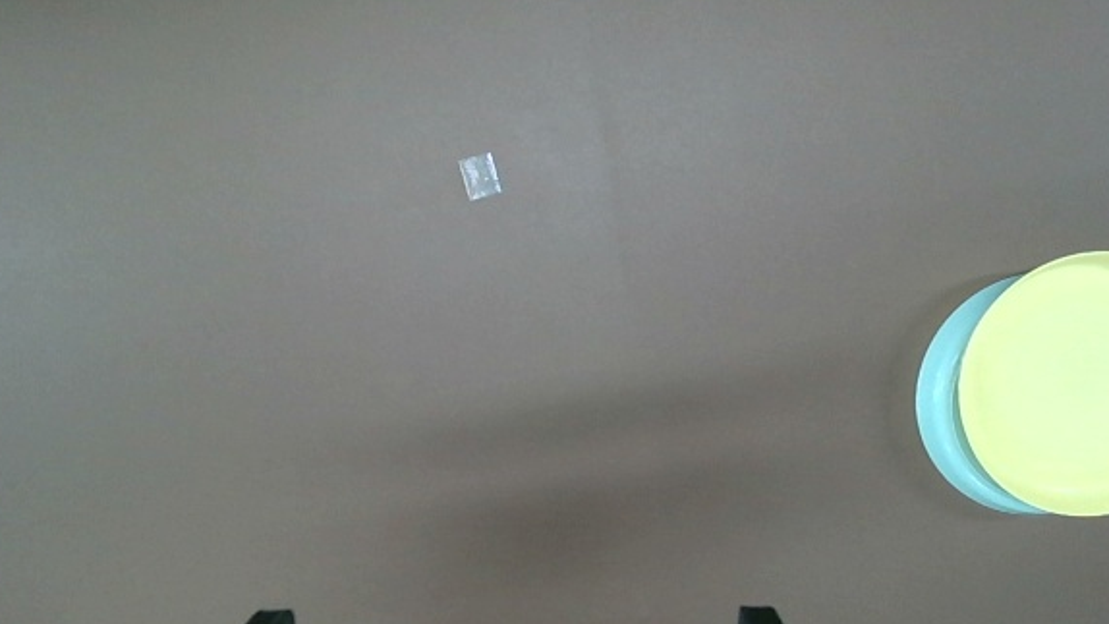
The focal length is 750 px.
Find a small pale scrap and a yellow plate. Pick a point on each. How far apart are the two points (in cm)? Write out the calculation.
Small pale scrap: pixel (478, 170), depth ~ 53.0 cm
Yellow plate: pixel (1067, 383), depth ~ 48.5 cm
Difference in the image plane ~ 41.7 cm
Depth difference = 53.0 - 48.5 = 4.5 cm
Total distance = sqrt(difference in the image plane**2 + depth difference**2) = sqrt(41.7**2 + 4.5**2) = 41.9 cm
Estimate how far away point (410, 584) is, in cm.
57.7
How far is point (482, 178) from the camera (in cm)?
53.1
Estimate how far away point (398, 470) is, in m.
0.56
